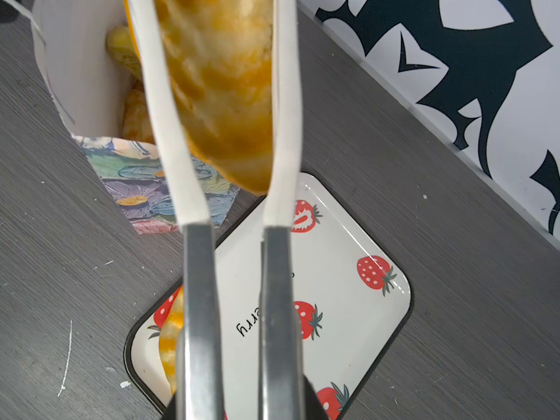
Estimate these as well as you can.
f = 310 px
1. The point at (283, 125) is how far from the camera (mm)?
84 mm from the camera.
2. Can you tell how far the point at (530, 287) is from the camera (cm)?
I'd say 58.6 cm.
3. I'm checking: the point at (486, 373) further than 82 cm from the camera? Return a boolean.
False
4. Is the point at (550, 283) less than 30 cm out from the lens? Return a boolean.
False
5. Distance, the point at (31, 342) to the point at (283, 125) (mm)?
~423 mm
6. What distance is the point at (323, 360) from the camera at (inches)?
About 17.3 in from the camera.
